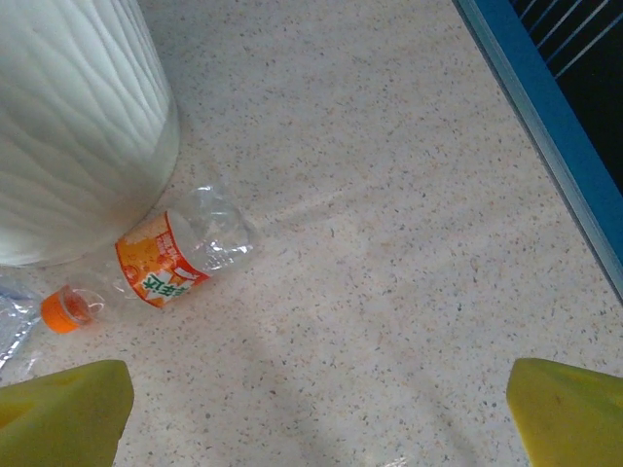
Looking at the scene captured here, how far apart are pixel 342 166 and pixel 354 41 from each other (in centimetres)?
13.0

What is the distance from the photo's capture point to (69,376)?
0.081 meters

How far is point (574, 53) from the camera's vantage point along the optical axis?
1.125ft

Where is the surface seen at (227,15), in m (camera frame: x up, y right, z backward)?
(0.212, -0.082, -0.361)

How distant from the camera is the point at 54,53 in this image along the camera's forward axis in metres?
0.153

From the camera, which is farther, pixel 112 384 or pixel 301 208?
pixel 301 208

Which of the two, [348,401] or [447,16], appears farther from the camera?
[447,16]

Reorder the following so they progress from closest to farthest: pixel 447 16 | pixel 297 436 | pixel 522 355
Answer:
pixel 297 436 < pixel 522 355 < pixel 447 16

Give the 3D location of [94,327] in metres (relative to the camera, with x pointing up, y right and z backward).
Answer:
(-0.069, -0.167, -0.290)

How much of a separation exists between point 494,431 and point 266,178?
0.268 meters

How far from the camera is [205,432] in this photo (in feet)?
0.906

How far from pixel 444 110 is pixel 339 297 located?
197 mm

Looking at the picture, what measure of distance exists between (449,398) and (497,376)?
0.043m

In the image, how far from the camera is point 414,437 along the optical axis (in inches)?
11.10

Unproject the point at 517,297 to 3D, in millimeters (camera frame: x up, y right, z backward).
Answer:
(-49, 168, -311)

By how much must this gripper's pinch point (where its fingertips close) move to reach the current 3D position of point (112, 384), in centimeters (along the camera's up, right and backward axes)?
(0.1, -4.7, 0.7)

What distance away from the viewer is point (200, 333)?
11.51 inches

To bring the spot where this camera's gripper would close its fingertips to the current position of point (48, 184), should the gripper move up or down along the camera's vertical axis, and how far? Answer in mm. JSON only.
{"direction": "up", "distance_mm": 62}

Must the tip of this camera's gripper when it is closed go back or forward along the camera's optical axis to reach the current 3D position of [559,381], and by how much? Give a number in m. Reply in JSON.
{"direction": "back", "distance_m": 0.018}

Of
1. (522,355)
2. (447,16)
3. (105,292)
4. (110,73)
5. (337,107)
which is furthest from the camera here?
(447,16)

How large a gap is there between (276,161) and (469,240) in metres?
0.177

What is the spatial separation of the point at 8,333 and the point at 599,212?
0.488 meters

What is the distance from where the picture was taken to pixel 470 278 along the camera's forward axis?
1.025 ft

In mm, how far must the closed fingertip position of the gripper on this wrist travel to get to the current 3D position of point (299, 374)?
208

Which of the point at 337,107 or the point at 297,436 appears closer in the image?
the point at 297,436

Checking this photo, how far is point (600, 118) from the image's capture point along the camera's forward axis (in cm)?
34.1

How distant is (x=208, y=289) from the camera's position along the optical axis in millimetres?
301
